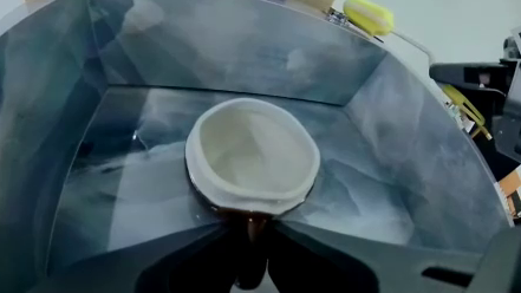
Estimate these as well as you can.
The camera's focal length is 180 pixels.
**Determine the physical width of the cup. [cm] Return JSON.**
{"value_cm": 9}

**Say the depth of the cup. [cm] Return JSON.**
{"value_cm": 16}

